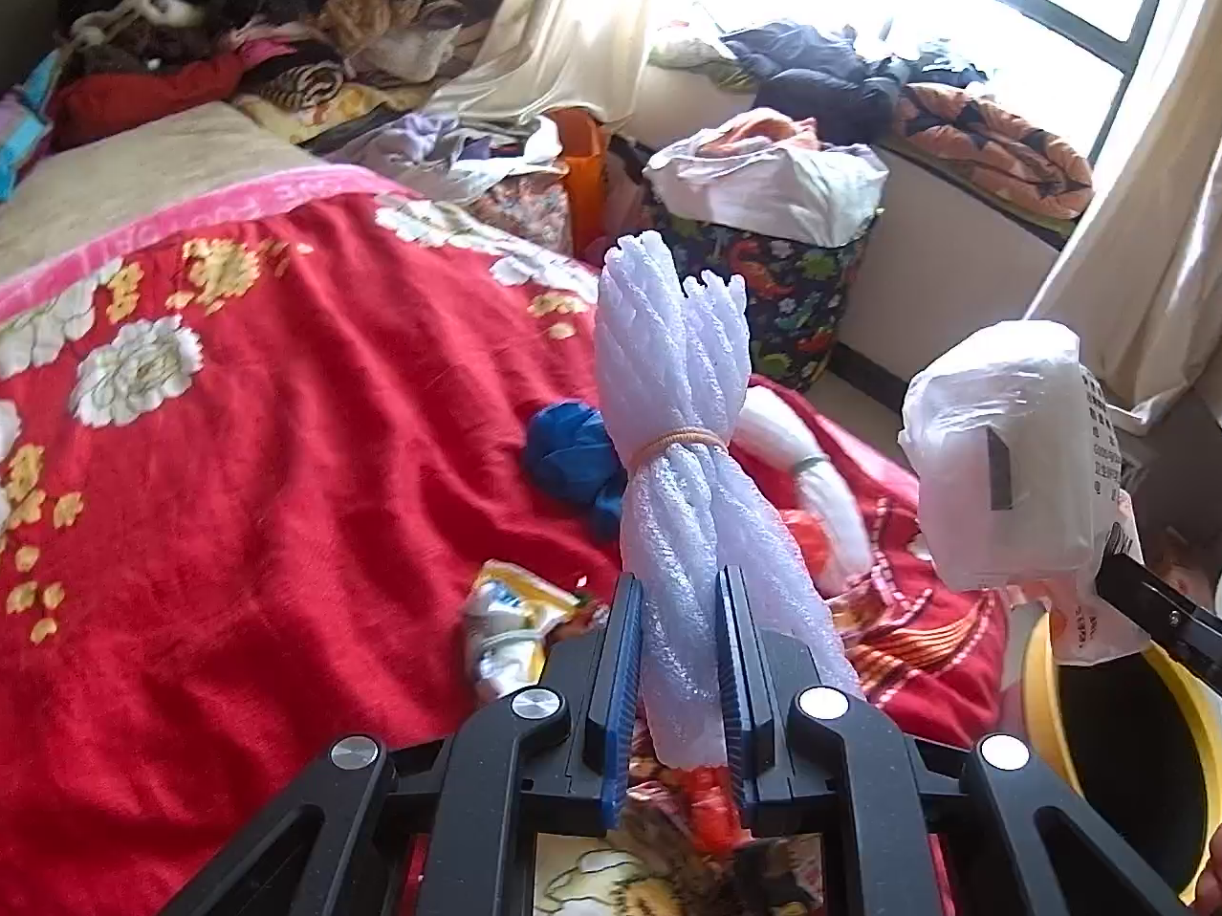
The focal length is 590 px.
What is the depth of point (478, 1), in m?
1.25
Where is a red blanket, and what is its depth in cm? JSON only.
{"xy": [243, 515], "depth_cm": 22.2}
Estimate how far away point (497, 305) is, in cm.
42.3
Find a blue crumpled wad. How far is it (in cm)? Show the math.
Position in the image: (573, 444)
Edge pixels: (546, 406), (605, 541)
Apparent size = sqrt((605 - 546)**2 + (541 - 406)**2) = 147 px
True size ~ 7.7 cm
Distance from the camera = focal length * true size / apparent size = 590 * 7.7 / 147 = 30.9 cm
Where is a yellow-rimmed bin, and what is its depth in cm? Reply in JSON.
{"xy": [1041, 678], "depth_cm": 27.9}
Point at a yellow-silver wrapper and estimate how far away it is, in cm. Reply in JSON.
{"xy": [511, 621], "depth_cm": 21.2}
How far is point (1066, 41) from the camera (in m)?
1.30
